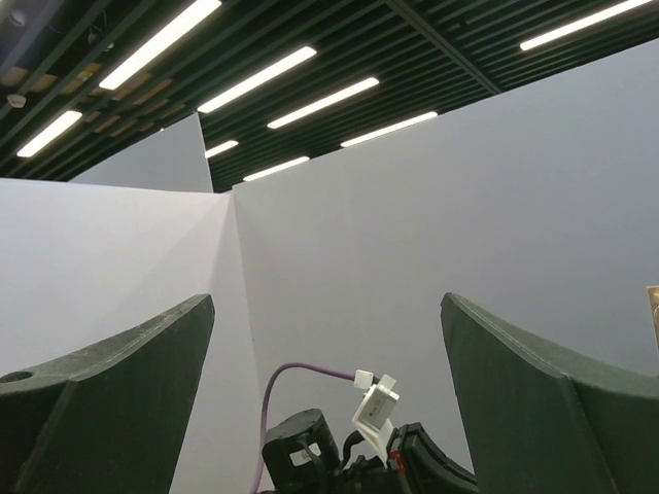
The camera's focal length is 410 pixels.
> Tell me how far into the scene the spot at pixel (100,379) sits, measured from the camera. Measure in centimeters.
7.7 centimeters
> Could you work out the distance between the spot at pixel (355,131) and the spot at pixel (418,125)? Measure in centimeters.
323.1 centimeters
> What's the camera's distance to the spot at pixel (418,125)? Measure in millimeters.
867 millimeters
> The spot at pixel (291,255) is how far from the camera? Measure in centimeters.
109.5 centimeters
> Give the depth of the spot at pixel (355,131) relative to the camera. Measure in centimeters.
396.7 centimeters
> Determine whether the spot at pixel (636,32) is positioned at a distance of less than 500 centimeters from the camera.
yes
